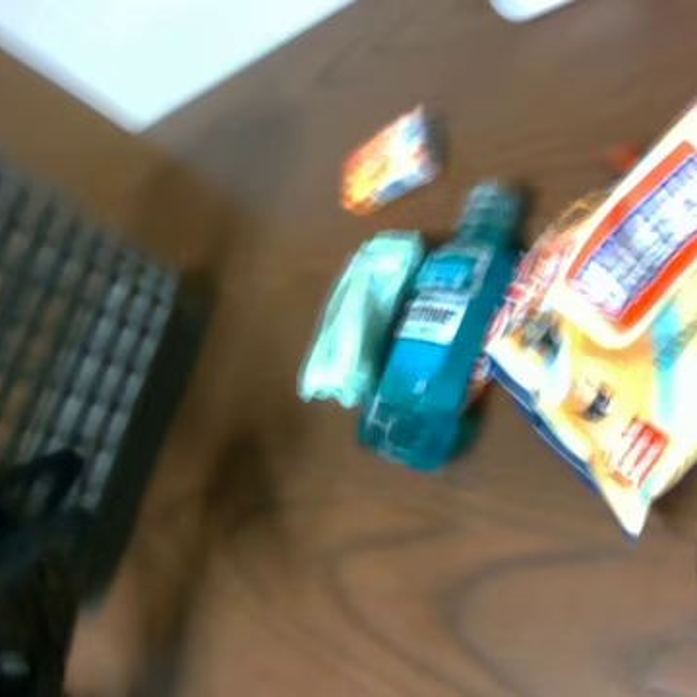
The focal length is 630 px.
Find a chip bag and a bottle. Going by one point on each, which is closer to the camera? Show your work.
Chip bag: at (686, 289), depth ≈ 26.7 cm
Bottle: at (415, 426), depth ≈ 34.3 cm
Depths: 26.7 < 34.3
Answer: chip bag
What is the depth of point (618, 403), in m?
0.25
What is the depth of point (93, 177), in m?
1.01
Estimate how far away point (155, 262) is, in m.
0.59
